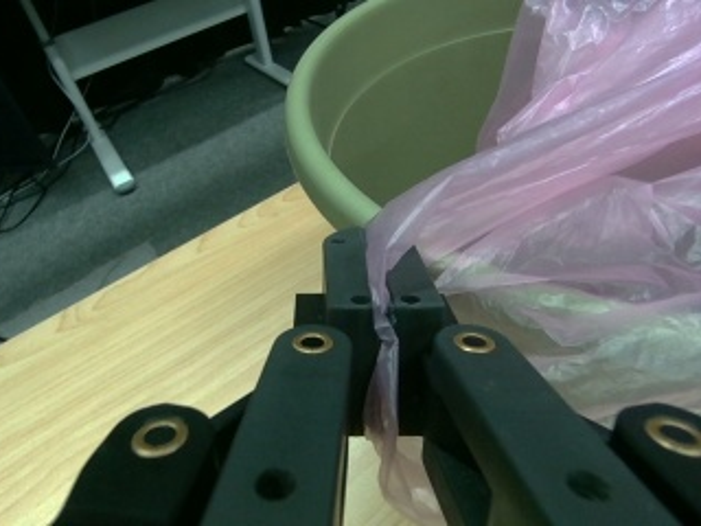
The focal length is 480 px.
- the spot at [82, 281] vs the spot at [572, 187] closest: the spot at [572, 187]
- depth reading for the spot at [299, 380]: 7 cm
- the spot at [463, 470] z distance from camera: 7 cm
- the spot at [176, 79] z distance from camera: 200 cm
